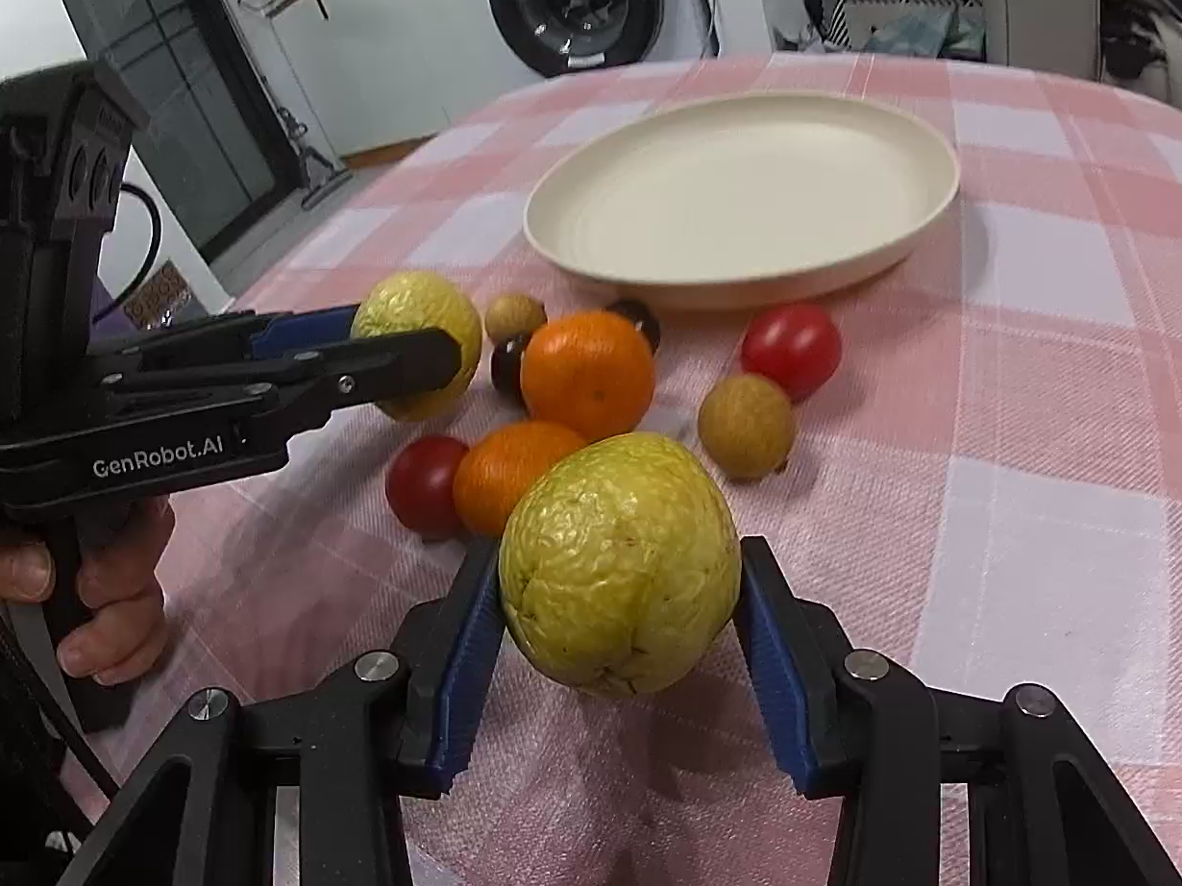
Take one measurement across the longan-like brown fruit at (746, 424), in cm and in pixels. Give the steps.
Real span ≈ 2.7 cm
Opposite edges: (720, 381), (774, 470)
Span in the image = sqrt((774 - 720)^2 + (470 - 381)^2) = 104 px
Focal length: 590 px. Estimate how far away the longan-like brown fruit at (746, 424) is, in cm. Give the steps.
Depth = focal length * real span / span in the image = 590 * 2.7 / 104 = 15.3 cm
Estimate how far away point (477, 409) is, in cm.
21.5
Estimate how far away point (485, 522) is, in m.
0.14
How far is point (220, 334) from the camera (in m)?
0.18
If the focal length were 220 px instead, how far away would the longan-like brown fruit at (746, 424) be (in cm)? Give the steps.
Depth = focal length * real span / span in the image = 220 * 2.7 / 104 = 5.7 cm
